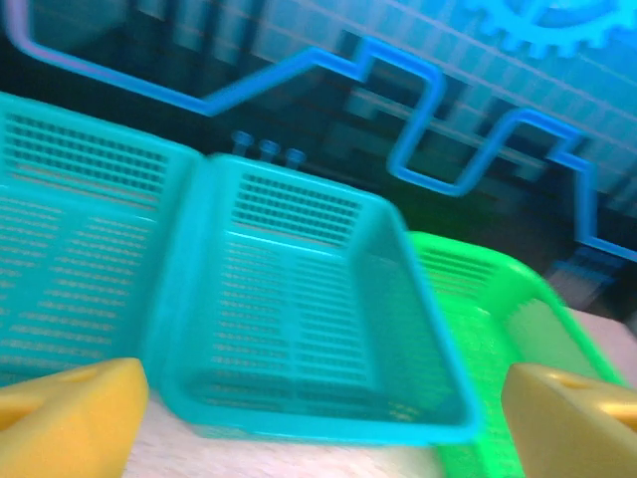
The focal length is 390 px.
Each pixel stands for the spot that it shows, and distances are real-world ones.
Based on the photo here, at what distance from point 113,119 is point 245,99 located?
0.555 ft

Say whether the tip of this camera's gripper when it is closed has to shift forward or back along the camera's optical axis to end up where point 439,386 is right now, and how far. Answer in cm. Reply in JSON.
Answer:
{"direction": "forward", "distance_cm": 26.8}

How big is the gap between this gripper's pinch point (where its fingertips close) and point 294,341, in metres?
0.358

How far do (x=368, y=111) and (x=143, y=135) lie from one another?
280 millimetres

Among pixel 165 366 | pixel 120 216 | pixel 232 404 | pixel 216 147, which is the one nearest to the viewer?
pixel 165 366

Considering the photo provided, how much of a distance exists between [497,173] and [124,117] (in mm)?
517

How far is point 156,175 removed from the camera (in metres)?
0.482

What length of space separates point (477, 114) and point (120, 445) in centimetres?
53.9

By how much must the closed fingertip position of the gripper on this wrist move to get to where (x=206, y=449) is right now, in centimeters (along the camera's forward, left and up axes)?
(23.2, 9.6, -14.4)

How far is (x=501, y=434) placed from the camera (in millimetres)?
450

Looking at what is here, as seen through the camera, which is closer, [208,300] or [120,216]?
[208,300]

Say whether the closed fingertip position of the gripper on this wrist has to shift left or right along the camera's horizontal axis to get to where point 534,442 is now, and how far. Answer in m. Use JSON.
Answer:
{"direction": "right", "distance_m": 0.045}

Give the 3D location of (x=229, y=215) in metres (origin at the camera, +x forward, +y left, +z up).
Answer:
(0.528, 0.121, 0.031)

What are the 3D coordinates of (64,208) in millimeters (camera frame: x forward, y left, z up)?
(461, 305, 36)

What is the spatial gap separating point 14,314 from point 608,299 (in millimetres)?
942

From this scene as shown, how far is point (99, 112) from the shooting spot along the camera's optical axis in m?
0.478

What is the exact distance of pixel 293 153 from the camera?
1.737ft

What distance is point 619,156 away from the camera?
562mm

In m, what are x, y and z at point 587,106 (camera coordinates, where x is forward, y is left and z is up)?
(0.512, -0.360, 0.177)

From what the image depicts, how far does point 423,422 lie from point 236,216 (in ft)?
1.120

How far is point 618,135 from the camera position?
0.541m

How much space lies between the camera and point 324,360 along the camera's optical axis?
1.426 ft

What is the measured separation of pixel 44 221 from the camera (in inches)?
17.14

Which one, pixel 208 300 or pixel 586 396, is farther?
pixel 208 300

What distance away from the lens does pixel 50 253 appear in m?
0.408

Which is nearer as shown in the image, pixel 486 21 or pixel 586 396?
pixel 586 396

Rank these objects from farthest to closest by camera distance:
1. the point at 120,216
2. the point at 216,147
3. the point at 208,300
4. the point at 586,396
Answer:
the point at 216,147, the point at 120,216, the point at 208,300, the point at 586,396
